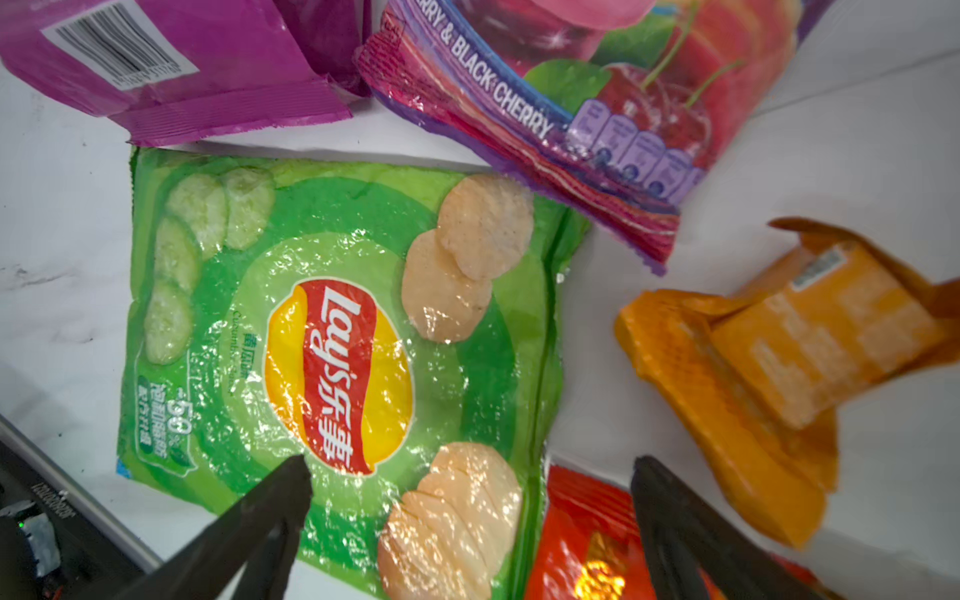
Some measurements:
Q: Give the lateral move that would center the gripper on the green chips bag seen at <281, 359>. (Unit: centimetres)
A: Left by 8.0 centimetres
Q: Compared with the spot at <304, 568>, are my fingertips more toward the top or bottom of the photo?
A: Top
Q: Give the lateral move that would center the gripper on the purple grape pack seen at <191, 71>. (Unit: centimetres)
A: Left by 9.9 centimetres
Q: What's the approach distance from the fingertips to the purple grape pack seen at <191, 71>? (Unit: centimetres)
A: 8.2 centimetres
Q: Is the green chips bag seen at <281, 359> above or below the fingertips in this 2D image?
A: Above
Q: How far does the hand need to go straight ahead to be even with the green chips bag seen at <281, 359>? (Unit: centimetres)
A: 5.7 centimetres
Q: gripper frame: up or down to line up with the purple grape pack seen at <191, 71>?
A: Up
